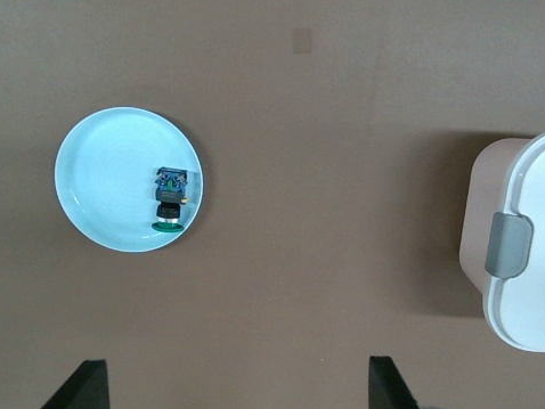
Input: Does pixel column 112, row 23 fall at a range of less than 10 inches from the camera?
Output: no
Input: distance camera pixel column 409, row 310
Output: 24.3 inches
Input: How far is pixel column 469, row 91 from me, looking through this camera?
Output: 21.6 inches
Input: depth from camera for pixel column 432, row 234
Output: 23.3 inches
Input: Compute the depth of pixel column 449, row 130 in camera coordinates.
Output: 22.0 inches
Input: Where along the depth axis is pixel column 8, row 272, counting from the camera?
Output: 23.5 inches
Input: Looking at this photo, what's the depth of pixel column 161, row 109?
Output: 21.6 inches
